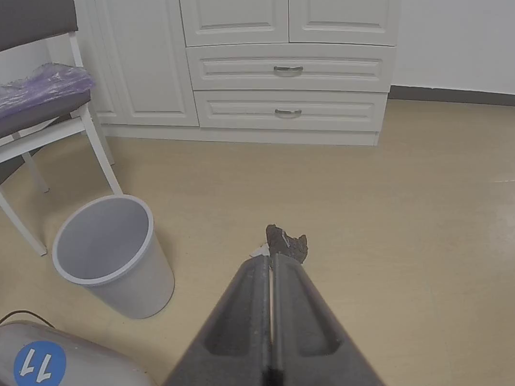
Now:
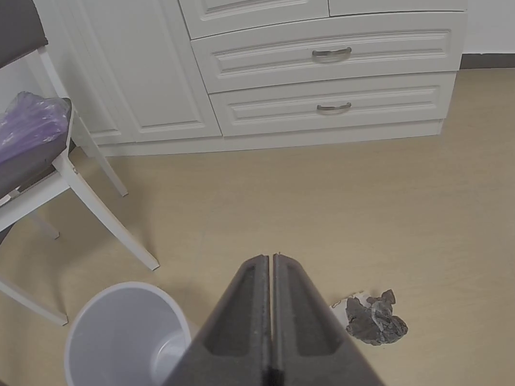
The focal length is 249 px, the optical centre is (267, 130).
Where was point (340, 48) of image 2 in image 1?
[295, 66]
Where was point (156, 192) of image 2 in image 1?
[139, 165]
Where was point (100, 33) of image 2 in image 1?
[116, 31]
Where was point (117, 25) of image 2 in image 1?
[132, 27]
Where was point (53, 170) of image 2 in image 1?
[71, 118]
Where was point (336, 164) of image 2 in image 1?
[286, 158]
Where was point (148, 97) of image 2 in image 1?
[145, 87]
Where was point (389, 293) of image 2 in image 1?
[303, 237]
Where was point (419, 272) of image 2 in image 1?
[335, 236]
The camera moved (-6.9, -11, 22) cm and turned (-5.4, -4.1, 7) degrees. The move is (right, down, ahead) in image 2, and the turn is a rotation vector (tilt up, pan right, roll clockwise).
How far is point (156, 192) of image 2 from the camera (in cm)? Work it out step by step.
Match in image 1: (139, 165)
Lens distortion: too large to triangulate
Depth ≈ 84.6 cm
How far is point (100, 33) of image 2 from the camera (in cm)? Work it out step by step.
Match in image 1: (116, 31)
Lens distortion: too large to triangulate
Depth ≈ 69.7 cm
